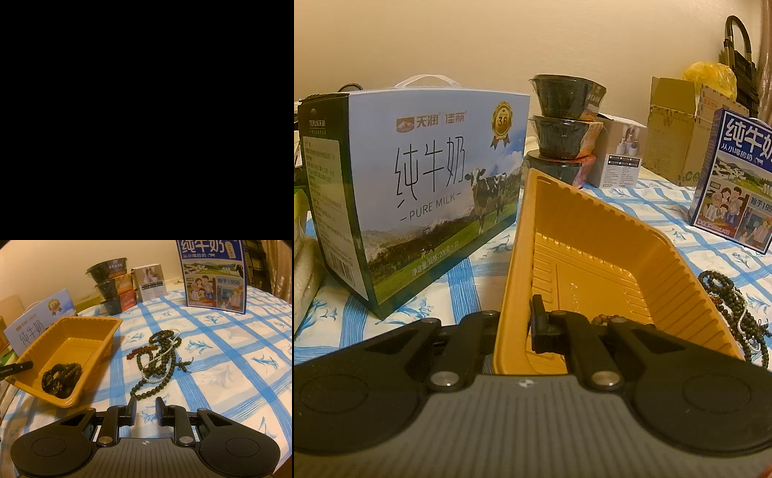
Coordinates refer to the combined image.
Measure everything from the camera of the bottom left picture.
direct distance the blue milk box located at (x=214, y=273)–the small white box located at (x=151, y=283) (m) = 0.337
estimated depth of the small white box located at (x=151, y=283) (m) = 0.607
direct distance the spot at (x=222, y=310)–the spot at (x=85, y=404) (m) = 0.493
